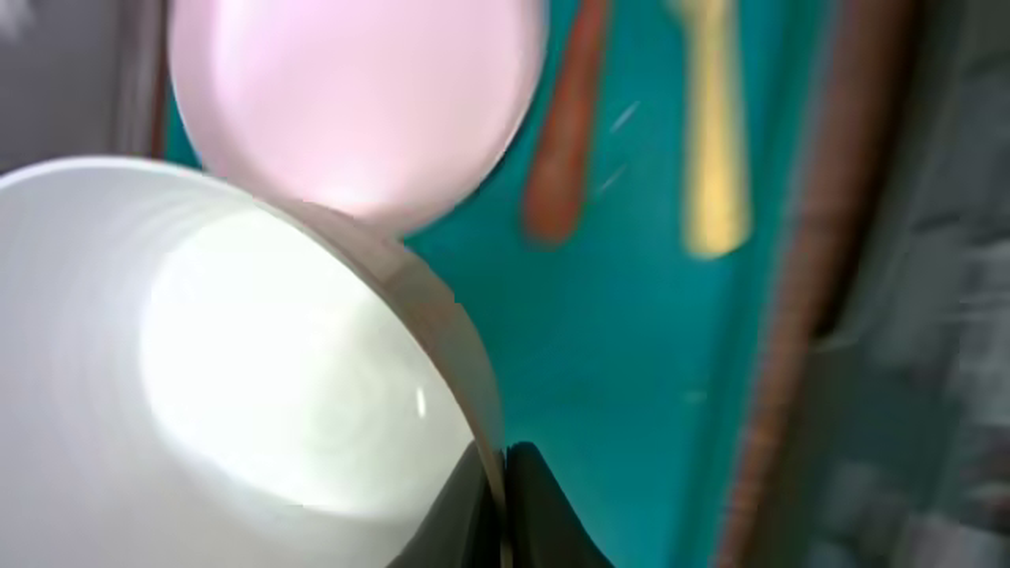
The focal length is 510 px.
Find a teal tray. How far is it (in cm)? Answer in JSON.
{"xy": [619, 322], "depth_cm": 23.6}
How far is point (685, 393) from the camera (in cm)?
23.4
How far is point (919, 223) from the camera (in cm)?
17.9
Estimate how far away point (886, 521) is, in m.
0.199
